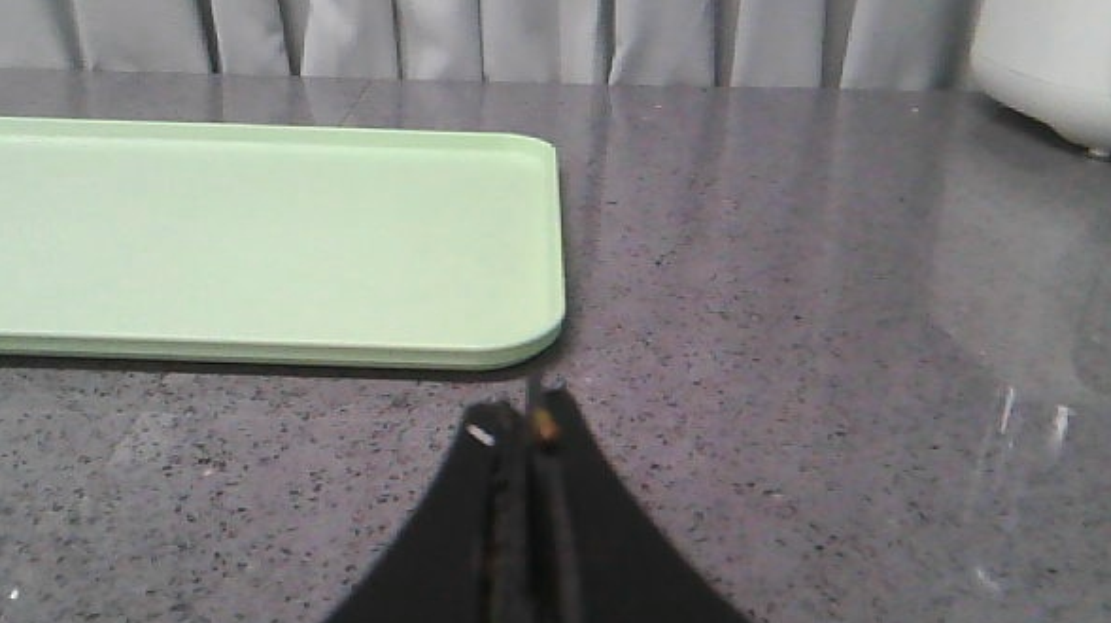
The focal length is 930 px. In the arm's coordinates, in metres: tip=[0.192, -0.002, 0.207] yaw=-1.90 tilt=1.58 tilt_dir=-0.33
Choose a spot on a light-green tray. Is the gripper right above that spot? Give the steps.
Light-green tray: pixel (227, 238)
Where the gripper would land: below the picture
Error right in the picture: about -0.134 m
Error up in the picture: about 0.300 m
Picture right, in the arm's axes = (cos(yaw), sin(yaw)) = (cos(-1.90), sin(-1.90)) = (-0.323, -0.946)
Picture up, in the arm's axes = (-sin(yaw), cos(yaw)) = (0.946, -0.323)
Move = error right * picture right + error up * picture up = -0.134 * (-0.323, -0.946) + 0.300 * (0.946, -0.323) = (0.327, 0.030) m
New position = tip + move = (0.192, -0.002) + (0.327, 0.030) = (0.519, 0.028) m
Length of the move = sqrt(0.327^2 + 0.030^2) = 0.328 m
Lined up (within 0.02 m)? 0.328 >= 0.02, so no
